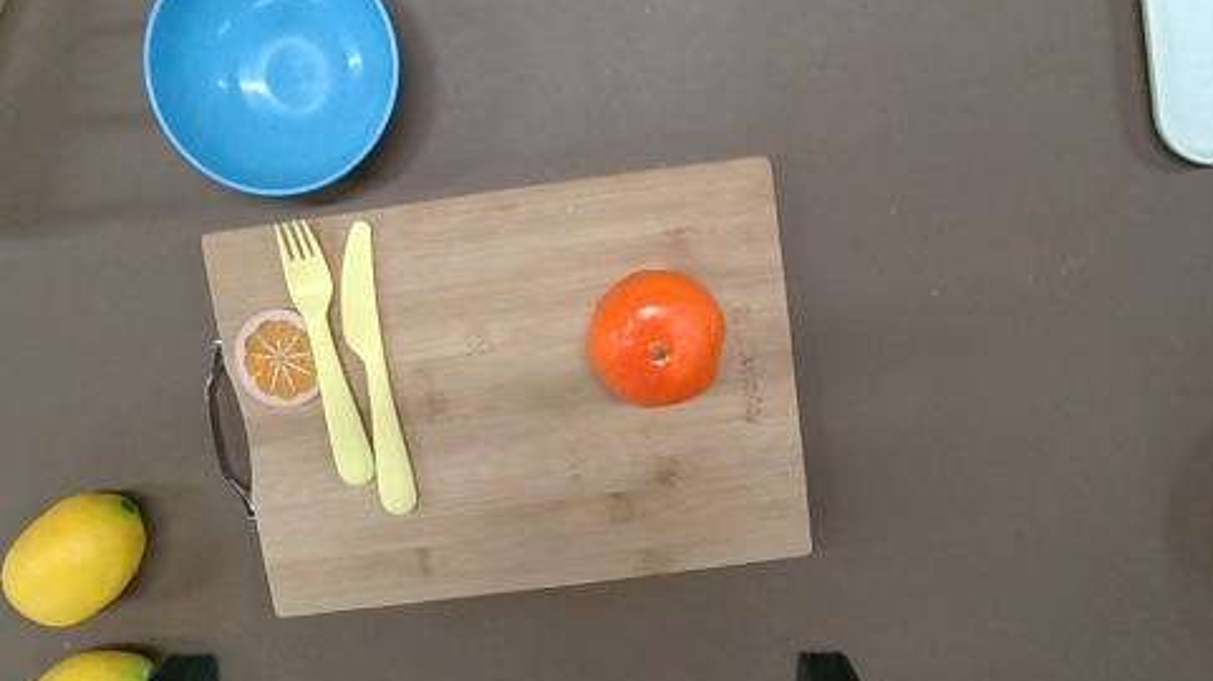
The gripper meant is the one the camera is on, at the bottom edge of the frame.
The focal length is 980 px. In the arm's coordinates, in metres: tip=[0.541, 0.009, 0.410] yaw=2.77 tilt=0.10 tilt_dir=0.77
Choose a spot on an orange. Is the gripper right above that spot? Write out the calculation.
Orange: at (656, 334)
Going straight down, the gripper lands at: (584, 288)
Gap right in the image ≈ 0.039 m
Gap up in the image ≈ -0.015 m
Image right, in the arm's axes = (cos(yaw), sin(yaw)) = (cos(2.77), sin(2.77)) = (-0.932, 0.363)
Image up, in the arm's axes = (-sin(yaw), cos(yaw)) = (-0.363, -0.932)
Move = gap right × image right + gap up × image up = 0.039 × (-0.932, 0.363) + (-0.015) × (-0.363, -0.932) = (-0.031, 0.028) m
New position = tip + move = (0.541, 0.009) + (-0.031, 0.028) = (0.510, 0.037) m
Distance to move = √((-0.031)² + 0.028²) = 0.042 m
Lined up (within 0.02 m)? 0.042 ≥ 0.02, so no
